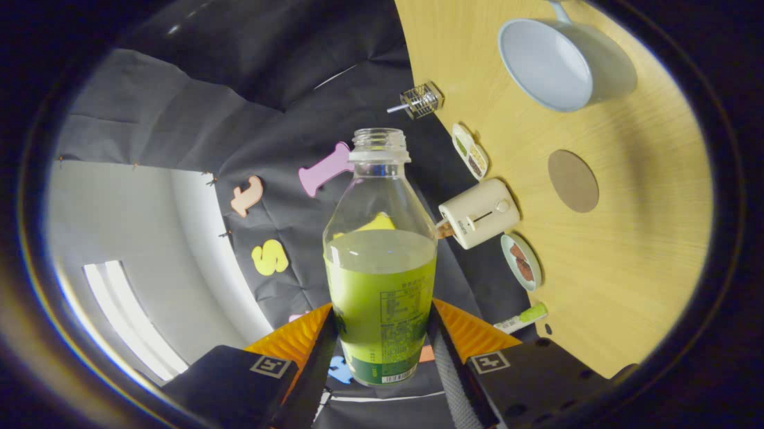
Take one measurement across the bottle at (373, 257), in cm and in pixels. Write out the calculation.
Physical span: about 5.5 cm
Opposite edges: (325, 257), (435, 257)
Span in pixels = 435 - 325 = 110 px
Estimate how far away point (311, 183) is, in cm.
93.2
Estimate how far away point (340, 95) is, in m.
0.88
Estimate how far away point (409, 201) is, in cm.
11.0
